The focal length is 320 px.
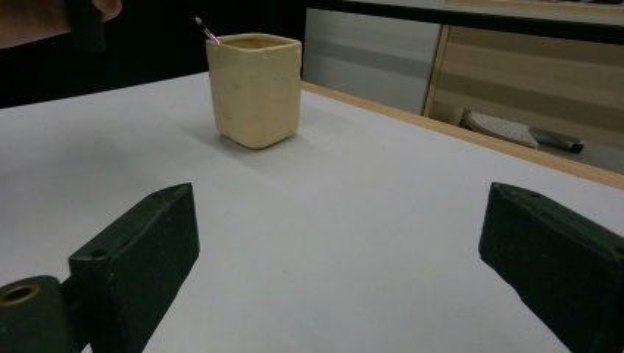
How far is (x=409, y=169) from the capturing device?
338 millimetres

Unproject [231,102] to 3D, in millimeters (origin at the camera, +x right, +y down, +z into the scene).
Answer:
(-84, -78, 338)

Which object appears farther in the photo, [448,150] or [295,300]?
[448,150]

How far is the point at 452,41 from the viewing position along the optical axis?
1.346 metres

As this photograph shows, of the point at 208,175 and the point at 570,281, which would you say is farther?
the point at 208,175

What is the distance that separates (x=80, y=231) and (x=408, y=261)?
0.795 ft

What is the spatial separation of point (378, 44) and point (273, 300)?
1537 mm

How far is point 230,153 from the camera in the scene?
0.353 m

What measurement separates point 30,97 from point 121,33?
28.7 centimetres

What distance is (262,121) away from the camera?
0.342 meters

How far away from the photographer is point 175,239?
0.251 ft

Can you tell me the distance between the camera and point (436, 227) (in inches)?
10.22

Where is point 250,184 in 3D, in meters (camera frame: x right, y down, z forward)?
(-0.057, 0.008, 0.302)

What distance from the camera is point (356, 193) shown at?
296 millimetres

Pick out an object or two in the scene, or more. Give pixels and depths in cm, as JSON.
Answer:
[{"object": "cup", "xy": [253, 88], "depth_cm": 31.9}]

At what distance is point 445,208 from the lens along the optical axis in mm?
282

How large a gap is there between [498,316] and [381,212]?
0.111 metres

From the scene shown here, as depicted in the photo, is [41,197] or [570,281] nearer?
[570,281]
